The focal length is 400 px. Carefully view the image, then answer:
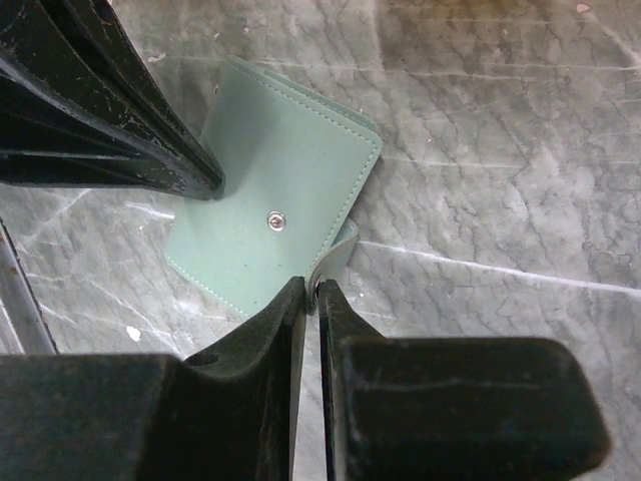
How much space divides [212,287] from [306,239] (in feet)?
0.182

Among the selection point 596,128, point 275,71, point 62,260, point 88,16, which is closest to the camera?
point 88,16

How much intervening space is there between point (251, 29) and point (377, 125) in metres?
0.071

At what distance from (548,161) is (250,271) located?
0.436ft

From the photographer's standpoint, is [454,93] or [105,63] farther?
[454,93]

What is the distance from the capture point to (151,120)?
0.447 feet

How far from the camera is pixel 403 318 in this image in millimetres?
183

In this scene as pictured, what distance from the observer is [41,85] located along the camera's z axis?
0.096 m

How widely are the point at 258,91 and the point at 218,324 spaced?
4.93 inches

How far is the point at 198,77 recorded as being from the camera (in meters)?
0.186

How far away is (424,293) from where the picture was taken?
17.7cm

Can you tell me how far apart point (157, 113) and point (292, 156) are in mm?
55

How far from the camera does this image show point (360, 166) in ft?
0.526

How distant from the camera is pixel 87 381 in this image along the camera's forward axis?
3.6 centimetres

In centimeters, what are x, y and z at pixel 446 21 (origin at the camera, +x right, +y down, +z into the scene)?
(4.5, -8.2, 14.9)

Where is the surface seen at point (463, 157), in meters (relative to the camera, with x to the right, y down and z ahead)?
(0.055, -0.032, 0.159)

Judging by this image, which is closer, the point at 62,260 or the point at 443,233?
the point at 443,233

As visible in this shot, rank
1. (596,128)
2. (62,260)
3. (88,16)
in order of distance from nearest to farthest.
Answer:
(88,16), (596,128), (62,260)

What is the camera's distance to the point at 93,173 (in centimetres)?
15.5

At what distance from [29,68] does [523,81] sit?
154 millimetres

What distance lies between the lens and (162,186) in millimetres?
163

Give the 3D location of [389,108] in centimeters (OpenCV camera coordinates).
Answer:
(2.5, -5.3, 16.3)
